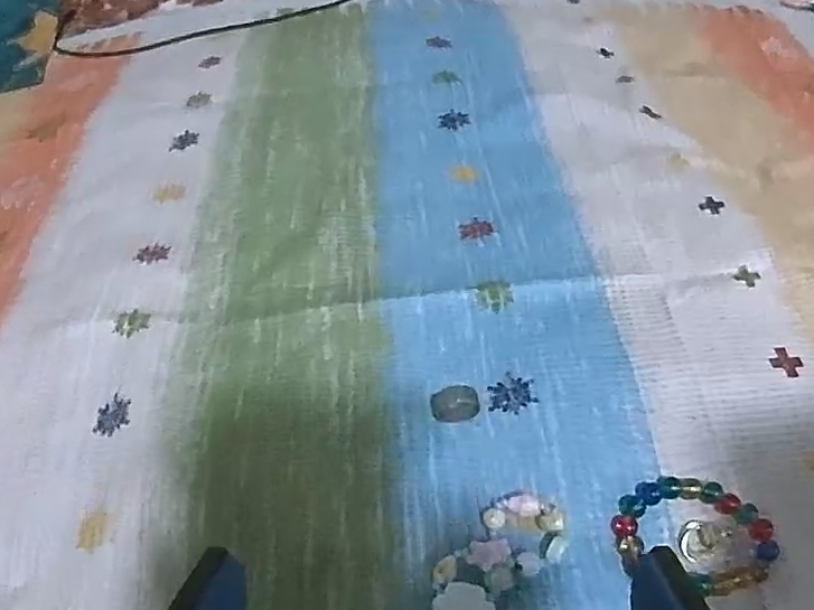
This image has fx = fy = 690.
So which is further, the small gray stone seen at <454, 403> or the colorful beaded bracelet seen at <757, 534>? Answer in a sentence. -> It's the small gray stone.
